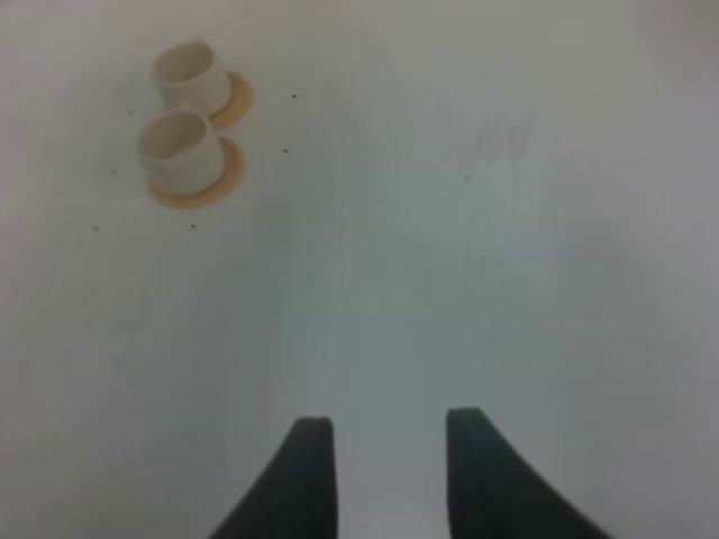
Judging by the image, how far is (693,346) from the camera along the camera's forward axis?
318 millimetres

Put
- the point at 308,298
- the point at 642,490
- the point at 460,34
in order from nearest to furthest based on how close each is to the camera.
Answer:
the point at 642,490, the point at 308,298, the point at 460,34

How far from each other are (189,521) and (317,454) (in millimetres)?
231

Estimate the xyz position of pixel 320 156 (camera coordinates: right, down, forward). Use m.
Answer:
(-0.026, -0.071, 0.424)

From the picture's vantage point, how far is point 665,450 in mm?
292

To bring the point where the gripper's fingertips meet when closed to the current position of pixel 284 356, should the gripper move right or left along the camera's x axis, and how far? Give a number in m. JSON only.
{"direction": "left", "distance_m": 0.041}

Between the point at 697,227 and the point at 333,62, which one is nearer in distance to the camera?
the point at 697,227

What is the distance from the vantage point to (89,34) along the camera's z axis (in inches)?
21.21

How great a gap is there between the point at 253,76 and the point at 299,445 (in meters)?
0.415

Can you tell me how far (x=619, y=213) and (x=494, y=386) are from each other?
0.404 ft

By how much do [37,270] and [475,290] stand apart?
254 mm

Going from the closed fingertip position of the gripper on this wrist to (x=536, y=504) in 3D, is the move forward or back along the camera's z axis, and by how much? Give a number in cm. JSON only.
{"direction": "back", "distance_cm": 3.5}

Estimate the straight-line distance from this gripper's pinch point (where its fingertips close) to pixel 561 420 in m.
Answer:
0.207

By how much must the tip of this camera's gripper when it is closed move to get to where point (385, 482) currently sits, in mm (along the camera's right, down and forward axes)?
(8, 63, 180)

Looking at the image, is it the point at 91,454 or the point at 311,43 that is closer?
the point at 91,454

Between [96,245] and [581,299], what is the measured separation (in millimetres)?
276

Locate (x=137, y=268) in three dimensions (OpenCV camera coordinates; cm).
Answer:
(-12.8, -0.1, 39.3)

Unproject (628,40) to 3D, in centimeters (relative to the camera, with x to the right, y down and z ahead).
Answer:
(17.3, -14.9, 45.0)

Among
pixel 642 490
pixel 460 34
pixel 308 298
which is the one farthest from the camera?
pixel 460 34

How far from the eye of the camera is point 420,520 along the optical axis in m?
0.289

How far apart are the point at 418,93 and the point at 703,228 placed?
190 millimetres

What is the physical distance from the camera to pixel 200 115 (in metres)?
0.401

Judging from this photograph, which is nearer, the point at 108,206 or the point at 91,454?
the point at 91,454

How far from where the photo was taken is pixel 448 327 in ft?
1.117

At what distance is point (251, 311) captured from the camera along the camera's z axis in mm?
364

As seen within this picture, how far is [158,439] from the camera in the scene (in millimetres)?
329

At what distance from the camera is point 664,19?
1.501 ft
